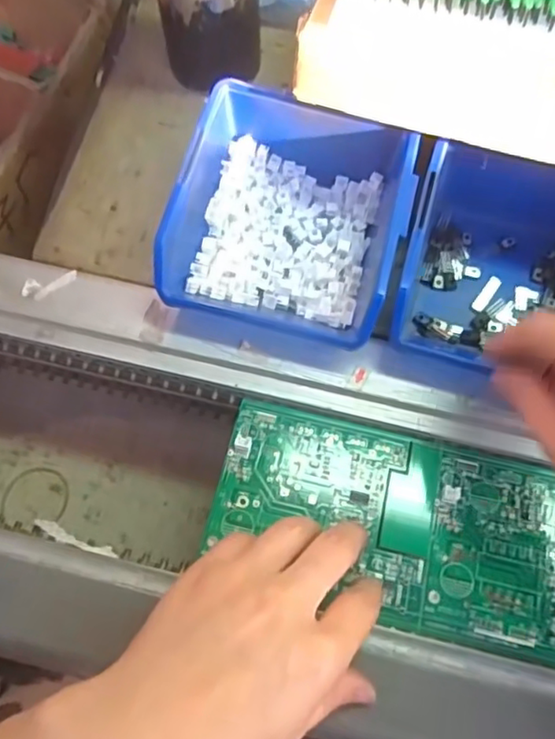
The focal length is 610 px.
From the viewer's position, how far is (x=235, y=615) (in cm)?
22.3

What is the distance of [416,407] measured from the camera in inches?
12.88

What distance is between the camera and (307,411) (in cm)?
33.2

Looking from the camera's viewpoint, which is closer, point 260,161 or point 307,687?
point 307,687

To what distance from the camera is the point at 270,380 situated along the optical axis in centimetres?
33.4

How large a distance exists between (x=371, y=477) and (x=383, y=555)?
39mm

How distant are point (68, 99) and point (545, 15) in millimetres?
370

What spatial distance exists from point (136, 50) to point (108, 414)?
255 mm

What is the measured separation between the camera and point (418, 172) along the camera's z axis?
1.058 ft

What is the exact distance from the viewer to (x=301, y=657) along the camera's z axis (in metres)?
0.22

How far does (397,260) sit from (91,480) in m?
0.25

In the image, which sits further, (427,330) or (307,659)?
(427,330)

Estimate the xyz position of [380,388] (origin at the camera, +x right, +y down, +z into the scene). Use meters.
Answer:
(0.056, 0.010, 0.329)

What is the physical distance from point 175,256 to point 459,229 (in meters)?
0.18

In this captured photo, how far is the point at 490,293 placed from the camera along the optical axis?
0.36 meters

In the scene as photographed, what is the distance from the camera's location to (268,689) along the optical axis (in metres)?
0.21

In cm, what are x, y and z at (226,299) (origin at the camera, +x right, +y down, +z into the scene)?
(-2.9, -3.9, 34.2)

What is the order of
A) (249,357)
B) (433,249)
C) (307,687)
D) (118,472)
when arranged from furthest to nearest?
(118,472) > (433,249) > (249,357) > (307,687)

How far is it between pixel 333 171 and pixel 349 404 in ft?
0.49

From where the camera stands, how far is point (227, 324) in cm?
34.1

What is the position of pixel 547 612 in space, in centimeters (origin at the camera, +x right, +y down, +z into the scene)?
(13.0, 11.7, 29.3)

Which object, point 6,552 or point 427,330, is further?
point 427,330

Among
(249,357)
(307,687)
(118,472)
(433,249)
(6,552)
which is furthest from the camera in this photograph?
(118,472)
